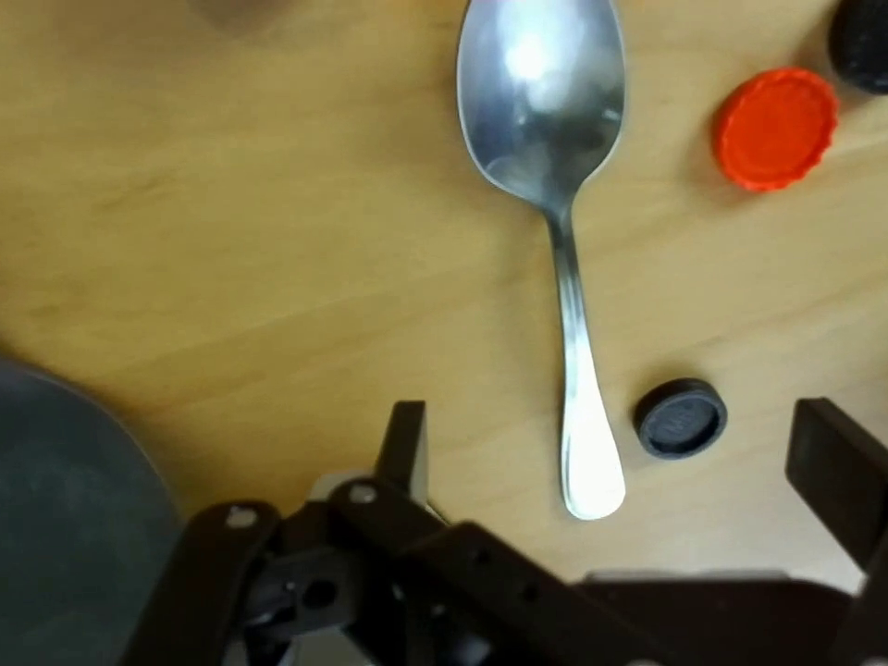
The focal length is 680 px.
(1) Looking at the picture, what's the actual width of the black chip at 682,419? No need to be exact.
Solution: I'd estimate 3 centimetres.
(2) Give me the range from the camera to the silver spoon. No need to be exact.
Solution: Around 17 centimetres.
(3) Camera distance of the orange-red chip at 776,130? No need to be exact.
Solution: Somewhere near 18 centimetres.
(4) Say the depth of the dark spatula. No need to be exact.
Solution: Around 20 centimetres.
